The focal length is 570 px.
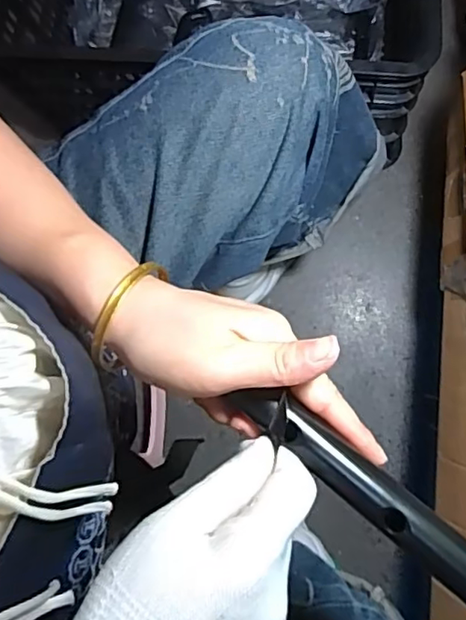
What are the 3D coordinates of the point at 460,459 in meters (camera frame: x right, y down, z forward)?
(0.219, 0.135, 0.549)

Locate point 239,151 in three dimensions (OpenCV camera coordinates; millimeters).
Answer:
(7, -130, 447)

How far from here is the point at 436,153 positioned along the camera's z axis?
0.828 meters

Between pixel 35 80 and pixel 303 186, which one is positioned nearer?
pixel 303 186

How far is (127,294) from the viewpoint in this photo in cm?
30.4

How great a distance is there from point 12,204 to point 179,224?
17.7 centimetres

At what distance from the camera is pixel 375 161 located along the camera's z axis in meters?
0.626

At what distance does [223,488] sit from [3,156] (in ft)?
0.718

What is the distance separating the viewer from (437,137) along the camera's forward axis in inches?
32.56

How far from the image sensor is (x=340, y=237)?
848 mm

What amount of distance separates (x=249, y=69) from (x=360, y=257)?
473 mm

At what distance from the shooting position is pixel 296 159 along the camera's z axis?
1.553ft

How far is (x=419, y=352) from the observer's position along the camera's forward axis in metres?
0.817

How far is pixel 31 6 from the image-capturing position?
2.501 ft

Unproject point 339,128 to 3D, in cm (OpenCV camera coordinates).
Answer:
(11.2, -19.1, 55.9)

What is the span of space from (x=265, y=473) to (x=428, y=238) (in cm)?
63.1

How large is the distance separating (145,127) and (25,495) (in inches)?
11.41

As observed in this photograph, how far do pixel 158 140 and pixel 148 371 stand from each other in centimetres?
22.7

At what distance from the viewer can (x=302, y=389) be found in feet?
0.976
